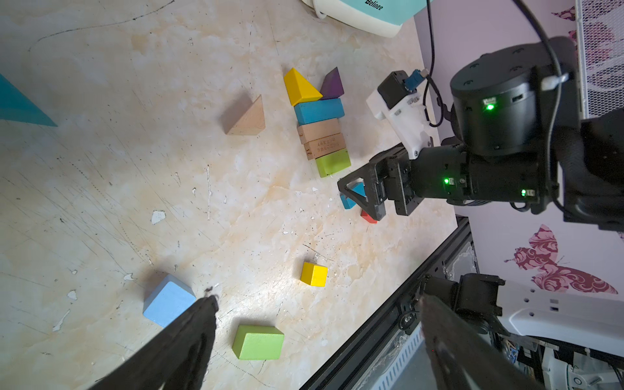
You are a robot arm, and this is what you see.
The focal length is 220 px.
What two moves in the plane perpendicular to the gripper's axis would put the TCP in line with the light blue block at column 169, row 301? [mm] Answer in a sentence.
The gripper should go 129 millimetres to the left and 85 millimetres down.
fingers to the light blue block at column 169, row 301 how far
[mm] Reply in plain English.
Straight-line range from the fingertips to the light blue block at column 169, row 301: 168 millimetres.
